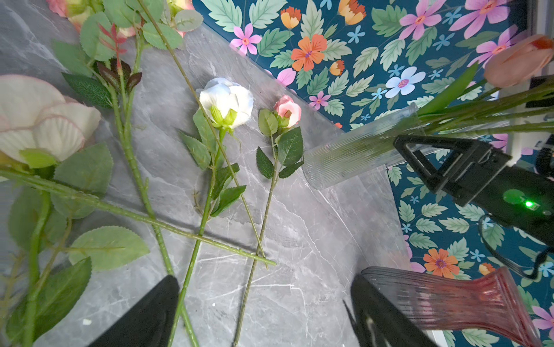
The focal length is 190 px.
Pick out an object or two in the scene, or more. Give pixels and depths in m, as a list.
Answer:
- grey marble counter (299,241): 0.334 m

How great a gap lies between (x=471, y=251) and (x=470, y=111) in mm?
616

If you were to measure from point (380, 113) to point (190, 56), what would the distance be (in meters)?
0.530

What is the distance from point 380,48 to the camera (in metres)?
0.406

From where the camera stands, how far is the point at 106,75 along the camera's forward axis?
193 mm

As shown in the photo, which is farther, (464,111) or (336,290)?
(336,290)

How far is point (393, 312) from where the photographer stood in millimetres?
68

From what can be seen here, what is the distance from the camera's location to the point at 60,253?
0.152m

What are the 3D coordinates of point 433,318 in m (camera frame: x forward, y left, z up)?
(0.327, -0.281, -0.228)

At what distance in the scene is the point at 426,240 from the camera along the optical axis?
68.9cm

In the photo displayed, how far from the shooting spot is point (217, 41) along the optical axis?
0.348 meters

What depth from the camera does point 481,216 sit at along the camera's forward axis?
1.947 feet

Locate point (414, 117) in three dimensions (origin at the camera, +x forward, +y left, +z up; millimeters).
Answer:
(277, -210, 77)

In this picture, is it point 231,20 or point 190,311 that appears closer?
point 190,311

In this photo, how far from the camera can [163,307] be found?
81 millimetres

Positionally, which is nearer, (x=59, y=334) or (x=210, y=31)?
(x=59, y=334)

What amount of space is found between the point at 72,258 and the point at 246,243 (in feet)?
0.559

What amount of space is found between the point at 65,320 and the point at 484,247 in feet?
3.040
